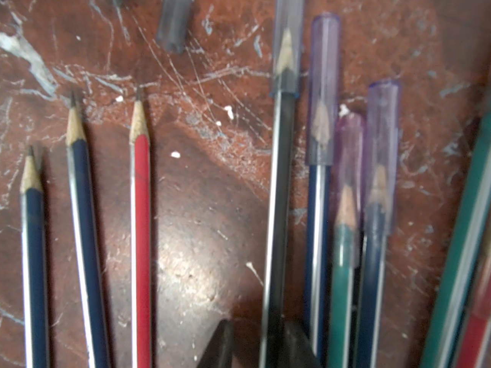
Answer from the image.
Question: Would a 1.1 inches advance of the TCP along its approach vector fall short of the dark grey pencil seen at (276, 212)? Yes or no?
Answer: No.

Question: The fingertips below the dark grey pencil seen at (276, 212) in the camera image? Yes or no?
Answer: Yes.

